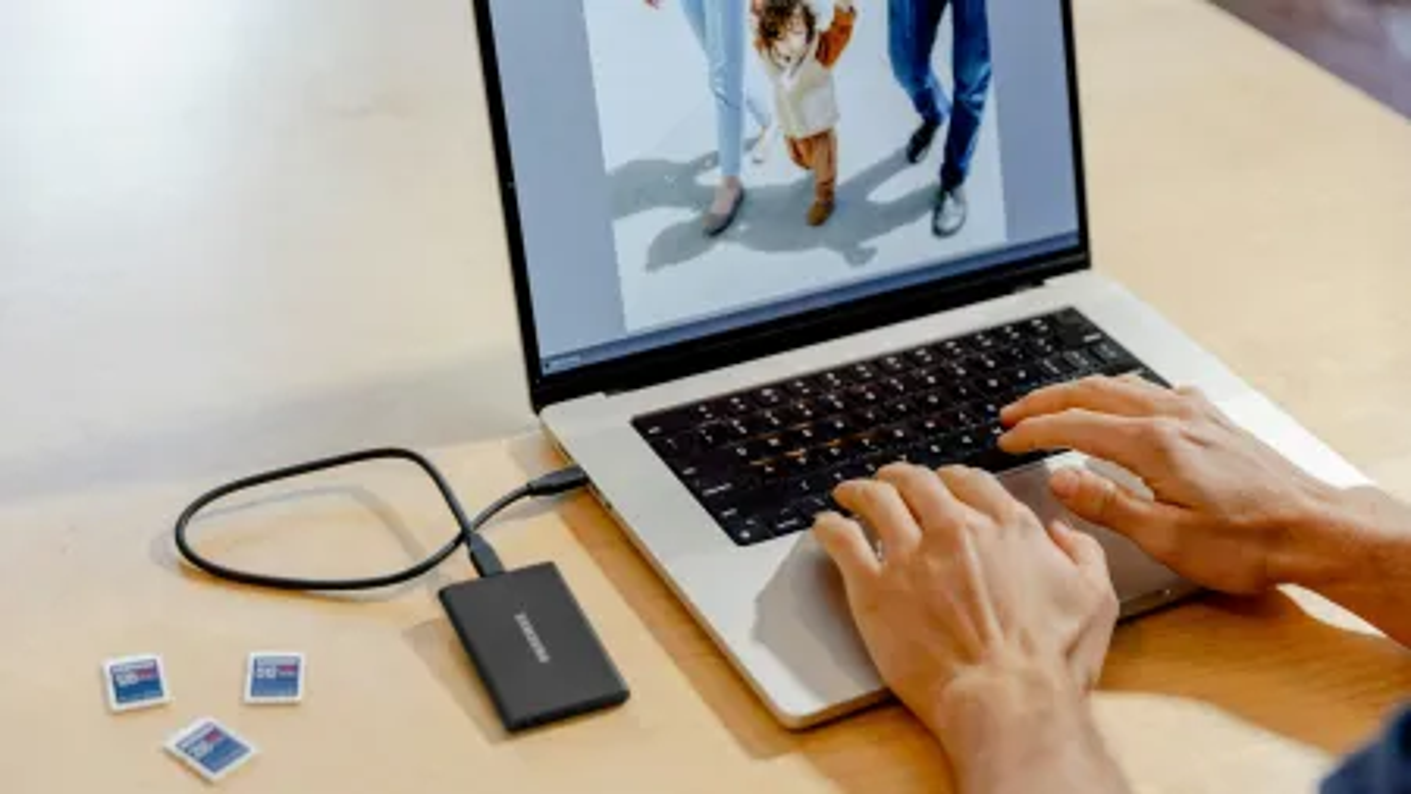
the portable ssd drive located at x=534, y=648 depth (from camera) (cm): 152
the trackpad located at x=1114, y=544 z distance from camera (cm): 158
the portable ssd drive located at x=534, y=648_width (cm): 6
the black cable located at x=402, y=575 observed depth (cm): 157
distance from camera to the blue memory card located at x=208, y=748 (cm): 146
